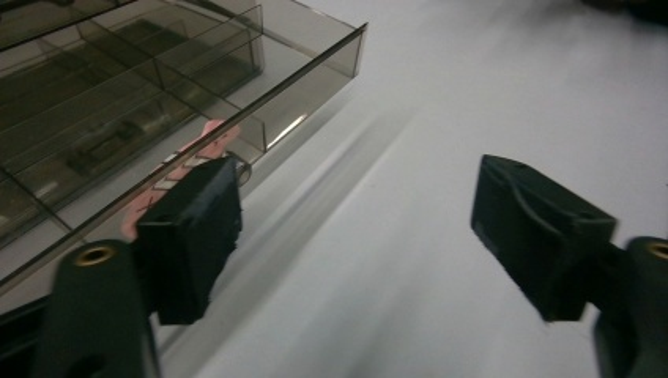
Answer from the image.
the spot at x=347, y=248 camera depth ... 15.1 cm.
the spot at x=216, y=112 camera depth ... 21.2 cm.
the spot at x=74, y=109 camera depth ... 14.6 cm.
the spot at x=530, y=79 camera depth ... 25.1 cm.
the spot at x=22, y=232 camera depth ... 14.8 cm.
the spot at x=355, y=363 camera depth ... 12.0 cm.
